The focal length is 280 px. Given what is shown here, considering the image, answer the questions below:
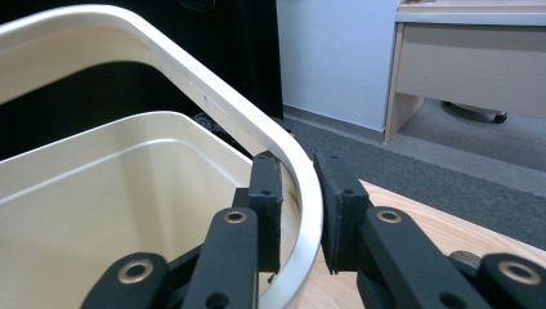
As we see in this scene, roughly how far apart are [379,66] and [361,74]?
0.112m

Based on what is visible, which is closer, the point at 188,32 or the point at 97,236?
the point at 97,236

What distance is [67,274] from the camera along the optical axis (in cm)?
21.5

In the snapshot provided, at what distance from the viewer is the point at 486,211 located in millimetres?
1164

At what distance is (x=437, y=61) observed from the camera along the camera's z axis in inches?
49.69

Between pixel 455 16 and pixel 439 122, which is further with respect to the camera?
pixel 439 122

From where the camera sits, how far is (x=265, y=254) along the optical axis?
77mm

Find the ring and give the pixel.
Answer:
(211, 97)

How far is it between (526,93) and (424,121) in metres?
0.661

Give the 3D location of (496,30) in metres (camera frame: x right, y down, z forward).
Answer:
(0.859, -0.476, 1.064)

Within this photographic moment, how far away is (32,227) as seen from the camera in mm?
192

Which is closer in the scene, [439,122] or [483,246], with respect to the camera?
[483,246]

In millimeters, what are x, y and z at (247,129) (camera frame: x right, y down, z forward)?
(-10, -10, 117)

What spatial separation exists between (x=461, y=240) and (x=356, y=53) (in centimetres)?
127.2

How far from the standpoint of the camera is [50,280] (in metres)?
0.209

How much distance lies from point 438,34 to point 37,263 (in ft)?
4.808

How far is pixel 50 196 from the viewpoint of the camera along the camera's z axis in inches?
7.56

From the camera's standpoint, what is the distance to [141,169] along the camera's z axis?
217 mm
